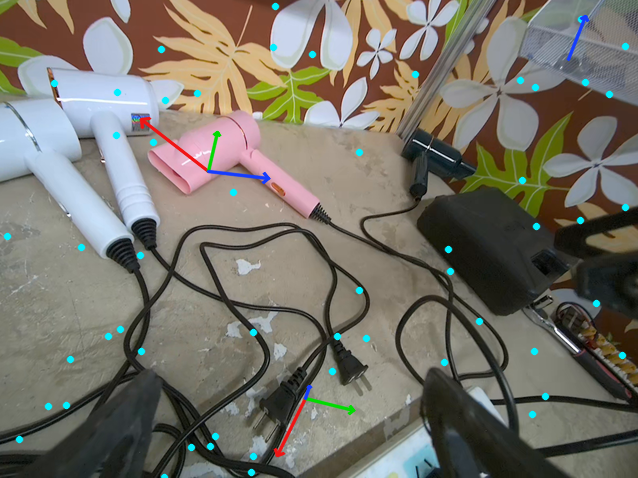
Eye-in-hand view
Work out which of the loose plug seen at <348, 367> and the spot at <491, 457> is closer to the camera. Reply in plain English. Of the two, the loose plug seen at <348, 367> and the spot at <491, 457>, the one nearest the camera is the spot at <491, 457>.
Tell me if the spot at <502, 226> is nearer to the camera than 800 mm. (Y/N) Y
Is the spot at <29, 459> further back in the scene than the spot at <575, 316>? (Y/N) N
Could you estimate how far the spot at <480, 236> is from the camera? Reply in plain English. The spot at <480, 236> lies at roughly 432 mm from the camera.
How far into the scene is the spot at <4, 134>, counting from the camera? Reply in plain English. The distance between the lens and the spot at <4, 134> is 228 mm.
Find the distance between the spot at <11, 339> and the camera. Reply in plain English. The camera sees the spot at <11, 339> at a depth of 186 mm.
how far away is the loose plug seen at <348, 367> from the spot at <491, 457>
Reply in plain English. The actual distance between the spot at <491, 457> and the loose plug seen at <348, 367> is close to 212 mm.
